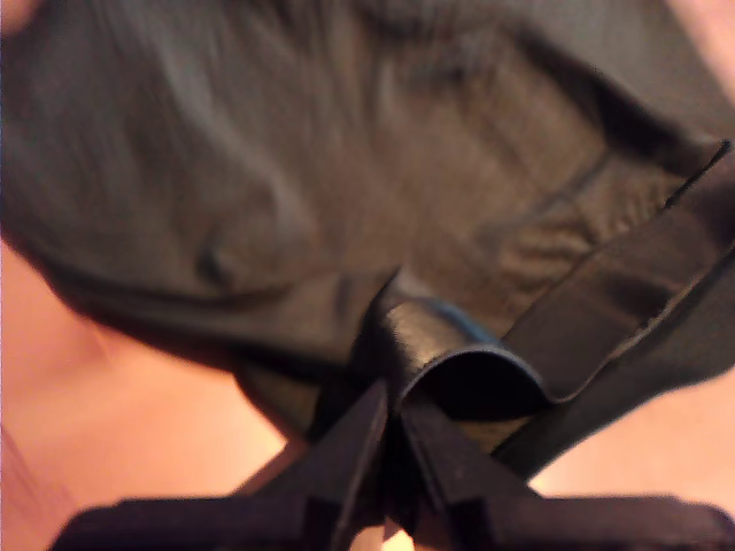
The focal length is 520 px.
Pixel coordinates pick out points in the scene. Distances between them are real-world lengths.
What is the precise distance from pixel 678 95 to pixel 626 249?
14.2 cm

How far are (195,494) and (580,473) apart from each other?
13.6 centimetres

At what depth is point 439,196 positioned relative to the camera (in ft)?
0.753

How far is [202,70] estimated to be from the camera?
23.7cm

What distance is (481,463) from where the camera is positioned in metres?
0.088

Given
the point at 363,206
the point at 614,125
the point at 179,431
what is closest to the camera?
the point at 179,431

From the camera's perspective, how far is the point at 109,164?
206mm

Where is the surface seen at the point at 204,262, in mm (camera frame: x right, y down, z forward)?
(-65, -9, 192)

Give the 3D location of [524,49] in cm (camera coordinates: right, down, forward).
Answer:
(7.9, -13.1, 28.8)

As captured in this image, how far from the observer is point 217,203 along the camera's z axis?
8.15 inches

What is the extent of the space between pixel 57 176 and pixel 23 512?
0.120m

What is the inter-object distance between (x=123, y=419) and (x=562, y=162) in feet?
0.709

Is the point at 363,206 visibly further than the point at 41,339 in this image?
Yes

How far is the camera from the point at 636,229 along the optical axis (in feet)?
0.790

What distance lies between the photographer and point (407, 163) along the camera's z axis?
23.5cm

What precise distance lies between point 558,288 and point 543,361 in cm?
3.7

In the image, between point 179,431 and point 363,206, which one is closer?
point 179,431

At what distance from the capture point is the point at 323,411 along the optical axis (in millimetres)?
175

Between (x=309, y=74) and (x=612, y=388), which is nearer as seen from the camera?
(x=612, y=388)

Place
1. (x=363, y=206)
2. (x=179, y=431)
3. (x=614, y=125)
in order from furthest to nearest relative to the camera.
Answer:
1. (x=614, y=125)
2. (x=363, y=206)
3. (x=179, y=431)

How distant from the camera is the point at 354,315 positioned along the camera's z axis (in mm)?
192

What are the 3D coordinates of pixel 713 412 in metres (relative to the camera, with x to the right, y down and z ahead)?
(0.141, 0.054, 0.221)
